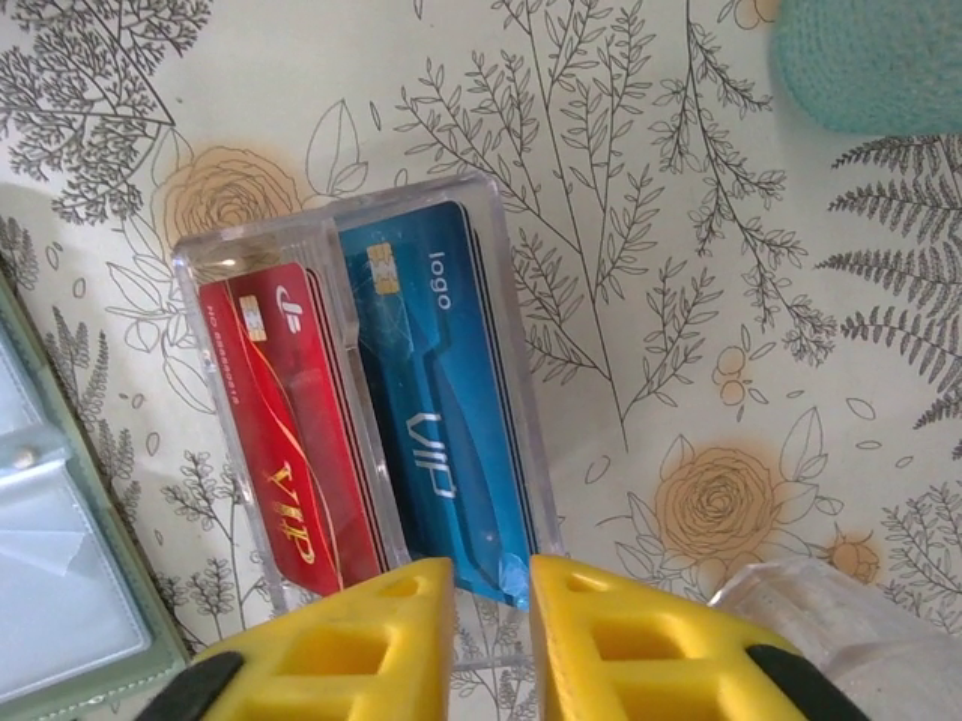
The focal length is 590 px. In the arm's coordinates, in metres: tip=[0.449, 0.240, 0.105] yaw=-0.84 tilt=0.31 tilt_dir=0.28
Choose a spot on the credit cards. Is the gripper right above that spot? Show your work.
Credit cards: at (429, 407)
Going straight down, the gripper lands at: (468, 499)
Gap right in the picture ≈ -0.007 m
Gap up in the picture ≈ 0.019 m
Picture right, in the arm's axes = (cos(yaw), sin(yaw)) = (cos(-0.84), sin(-0.84)) = (0.667, -0.745)
Picture up, in the arm's axes = (-sin(yaw), cos(yaw)) = (0.745, 0.667)
Move = gap right × picture right + gap up × picture up = -0.007 × (0.667, -0.745) + 0.019 × (0.745, 0.667) = (0.009, 0.018) m
Goal = tip + move = (0.449, 0.240) + (0.009, 0.018) = (0.458, 0.258) m
Distance to move = √(0.009² + 0.018²) = 0.02012 m
Lined up (within 0.02 m)? 0.02012 ≥ 0.02, so no
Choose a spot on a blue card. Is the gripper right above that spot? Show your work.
Blue card: at (453, 467)
Going straight down, the gripper lands at: (468, 499)
Gap right in the picture ≈ -0.003 m
Gap up in the picture ≈ 0.005 m
Picture right, in the arm's axes = (cos(yaw), sin(yaw)) = (cos(-0.84), sin(-0.84)) = (0.667, -0.745)
Picture up, in the arm's axes = (-sin(yaw), cos(yaw)) = (0.745, 0.667)
Move = gap right × picture right + gap up × picture up = -0.003 × (0.667, -0.745) + 0.005 × (0.745, 0.667) = (0.002, 0.006) m
Goal = tip + move = (0.449, 0.240) + (0.002, 0.006) = (0.451, 0.246) m
Distance to move = √(0.002² + 0.006²) = 0.006 m
Lined up (within 0.02 m)? 0.006 < 0.02, so yes
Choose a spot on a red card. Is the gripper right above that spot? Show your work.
Red card: at (287, 452)
Going straight down, the gripper lands at: (468, 499)
Gap right in the picture ≈ -0.043 m
Gap up in the picture ≈ 0.005 m
Picture right, in the arm's axes = (cos(yaw), sin(yaw)) = (cos(-0.84), sin(-0.84)) = (0.667, -0.745)
Picture up, in the arm's axes = (-sin(yaw), cos(yaw)) = (0.745, 0.667)
Move = gap right × picture right + gap up × picture up = -0.043 × (0.667, -0.745) + 0.005 × (0.745, 0.667) = (-0.025, 0.035) m
Goal = tip + move = (0.449, 0.240) + (-0.025, 0.035) = (0.424, 0.275) m
Distance to move = √((-0.025)² + 0.035²) = 0.043 m
Lined up (within 0.02 m)? 0.043 ≥ 0.02, so no
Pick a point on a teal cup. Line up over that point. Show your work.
Teal cup: at (887, 51)
Going straight down, the gripper lands at: (468, 499)
Gap right in the picture ≈ 0.093 m
Gap up in the picture ≈ 0.094 m
Picture right, in the arm's axes = (cos(yaw), sin(yaw)) = (cos(-0.84), sin(-0.84)) = (0.667, -0.745)
Picture up, in the arm's axes = (-sin(yaw), cos(yaw)) = (0.745, 0.667)
Move = gap right × picture right + gap up × picture up = 0.093 × (0.667, -0.745) + 0.094 × (0.745, 0.667) = (0.132, -0.007) m
Goal = tip + move = (0.449, 0.240) + (0.132, -0.007) = (0.581, 0.233) m
Distance to move = √(0.132² + (-0.007)²) = 0.132 m
Already lined up (within 0.02 m)? 0.132 ≥ 0.02, so no
